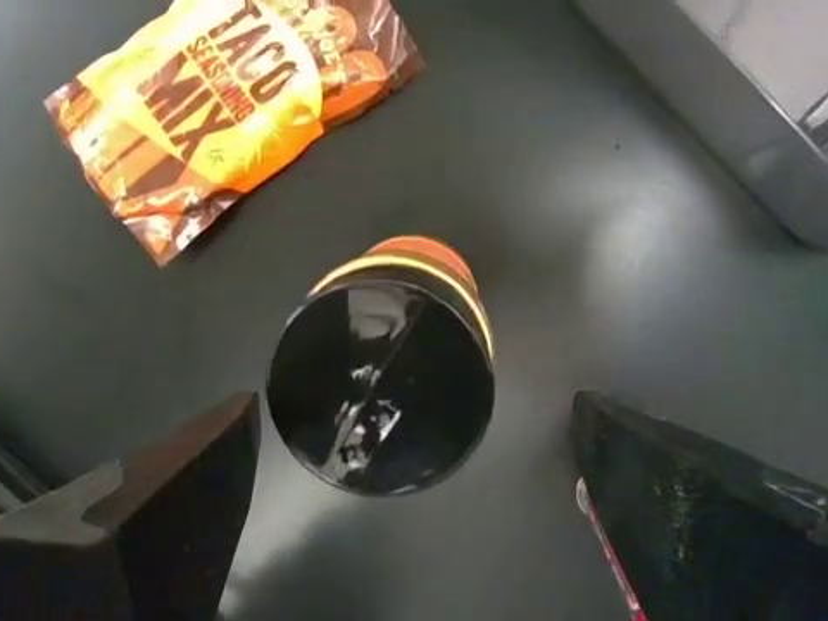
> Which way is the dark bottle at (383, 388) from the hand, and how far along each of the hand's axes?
Looks like 7 millimetres to the left, 10 millimetres up and 9 millimetres back.
